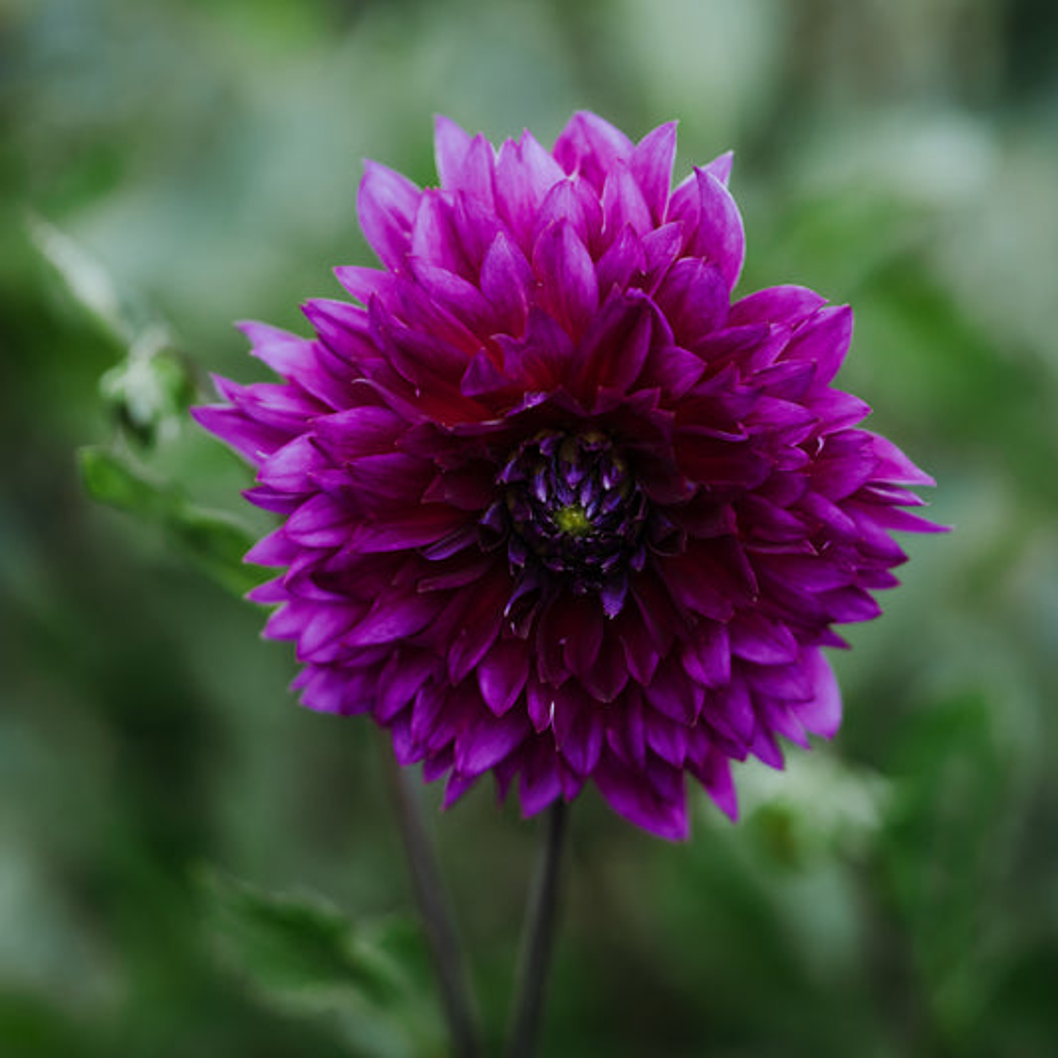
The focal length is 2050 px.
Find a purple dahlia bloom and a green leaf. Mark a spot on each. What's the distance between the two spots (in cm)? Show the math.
Purple dahlia bloom: pixel (566, 477), depth ≈ 30.1 cm
Green leaf: pixel (320, 963), depth ≈ 34.9 cm
Offset across the image ≈ 9.1 cm
Depth offset = 34.9 - 30.1 = 4.8 cm
Total distance = √(offset across the image² + depth offset²) = √(9.1² + 4.8²) = 10.3 cm
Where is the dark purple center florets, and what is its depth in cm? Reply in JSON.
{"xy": [572, 515], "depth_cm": 30.1}
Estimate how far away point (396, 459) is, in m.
0.290
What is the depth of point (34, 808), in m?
0.495
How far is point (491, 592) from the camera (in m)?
0.305
